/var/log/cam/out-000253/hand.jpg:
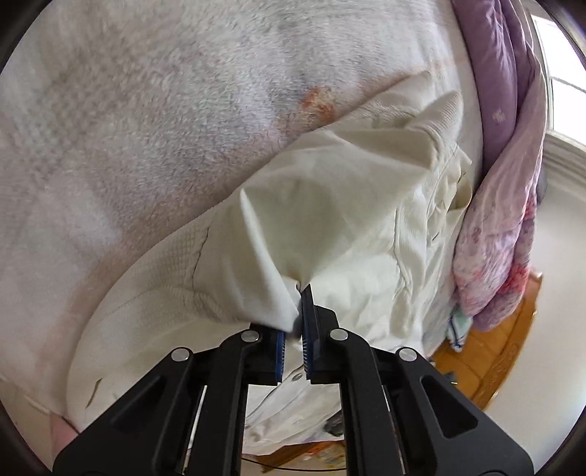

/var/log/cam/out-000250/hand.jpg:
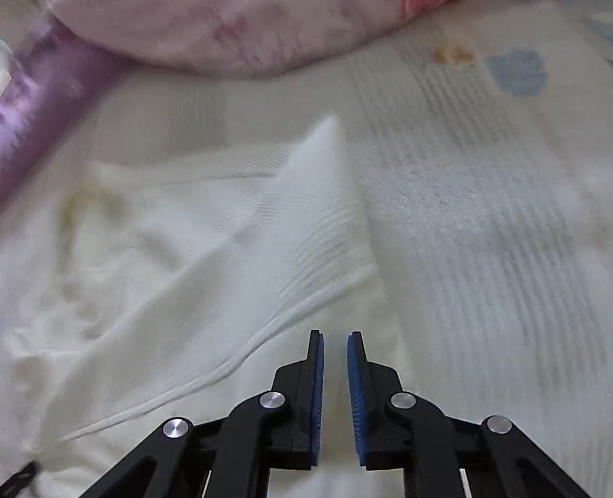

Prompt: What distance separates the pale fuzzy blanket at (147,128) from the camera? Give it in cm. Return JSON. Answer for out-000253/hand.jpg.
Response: {"estimate_cm": 10}

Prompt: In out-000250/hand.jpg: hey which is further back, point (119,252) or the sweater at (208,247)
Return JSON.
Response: {"estimate": "point (119,252)"}

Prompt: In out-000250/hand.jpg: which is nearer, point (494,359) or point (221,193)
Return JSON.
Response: {"estimate": "point (494,359)"}

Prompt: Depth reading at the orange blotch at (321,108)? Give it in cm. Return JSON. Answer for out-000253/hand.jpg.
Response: {"estimate_cm": 16}

